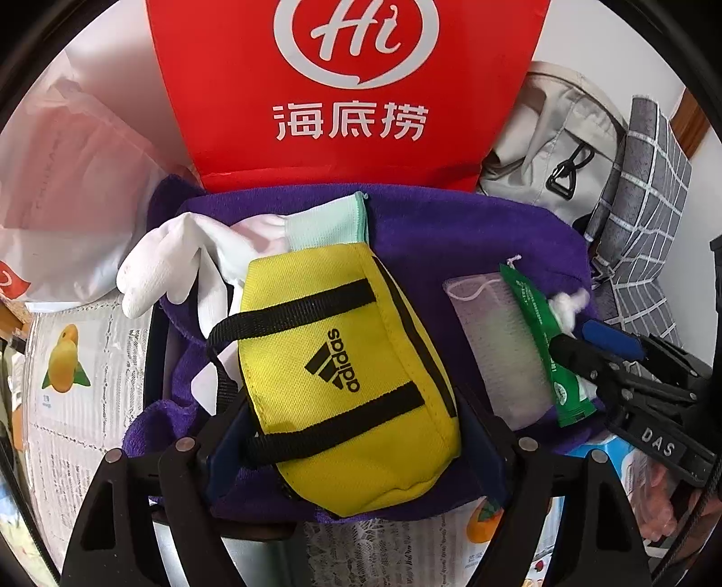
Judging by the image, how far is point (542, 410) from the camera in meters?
0.141

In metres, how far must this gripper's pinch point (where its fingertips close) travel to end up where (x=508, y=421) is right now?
0.093

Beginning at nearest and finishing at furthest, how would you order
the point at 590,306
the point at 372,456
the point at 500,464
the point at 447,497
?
the point at 500,464 < the point at 372,456 < the point at 447,497 < the point at 590,306

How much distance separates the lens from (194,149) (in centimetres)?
14.2

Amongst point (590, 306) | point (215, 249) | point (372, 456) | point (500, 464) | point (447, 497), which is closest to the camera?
point (500, 464)

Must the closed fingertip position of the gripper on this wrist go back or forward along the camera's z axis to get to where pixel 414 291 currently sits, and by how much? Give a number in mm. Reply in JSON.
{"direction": "forward", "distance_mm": 64}

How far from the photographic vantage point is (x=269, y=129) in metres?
0.141

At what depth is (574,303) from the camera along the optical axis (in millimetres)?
179

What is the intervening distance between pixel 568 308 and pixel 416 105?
7.52 inches

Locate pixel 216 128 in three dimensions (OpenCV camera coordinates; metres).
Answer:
(-0.090, -0.119, 0.131)

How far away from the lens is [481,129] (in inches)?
5.91

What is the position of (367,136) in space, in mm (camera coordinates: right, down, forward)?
(7, -116, 155)

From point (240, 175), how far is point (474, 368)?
0.214m

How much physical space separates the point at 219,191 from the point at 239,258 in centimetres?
7.5

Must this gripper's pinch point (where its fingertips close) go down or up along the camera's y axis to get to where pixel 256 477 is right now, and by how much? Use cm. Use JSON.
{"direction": "down", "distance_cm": 5.2}

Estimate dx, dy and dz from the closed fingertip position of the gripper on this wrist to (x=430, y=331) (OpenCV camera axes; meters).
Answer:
(0.050, -0.023, 0.053)

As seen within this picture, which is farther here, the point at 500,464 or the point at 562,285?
the point at 562,285

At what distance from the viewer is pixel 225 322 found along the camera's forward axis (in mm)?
103

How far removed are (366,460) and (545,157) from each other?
275 mm

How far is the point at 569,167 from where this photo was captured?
6.85 inches

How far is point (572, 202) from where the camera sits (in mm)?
194

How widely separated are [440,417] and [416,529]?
108mm

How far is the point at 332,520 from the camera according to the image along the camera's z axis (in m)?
0.108

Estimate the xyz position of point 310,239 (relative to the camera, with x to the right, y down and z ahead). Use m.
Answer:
(-0.031, -0.050, 0.181)

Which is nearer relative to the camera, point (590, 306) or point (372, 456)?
point (372, 456)

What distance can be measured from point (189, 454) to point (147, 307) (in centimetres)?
9.9

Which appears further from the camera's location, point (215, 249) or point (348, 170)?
point (348, 170)
